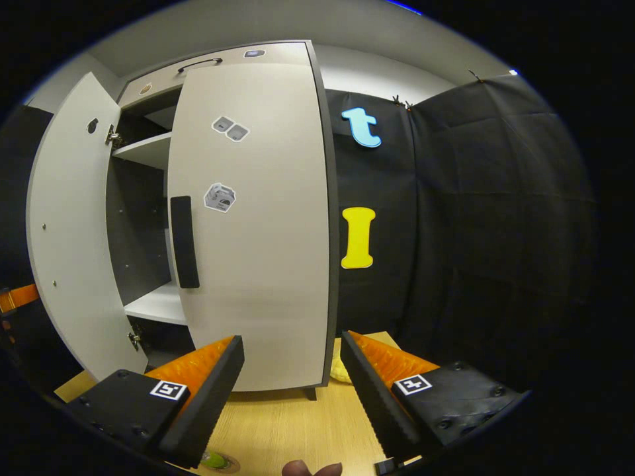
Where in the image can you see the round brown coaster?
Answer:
no round brown coaster in view
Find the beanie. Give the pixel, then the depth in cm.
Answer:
not in this picture
How far is point (x=149, y=141) from me, looking through this camera in cm? Roughly is fine. Just the number.
Answer:
32
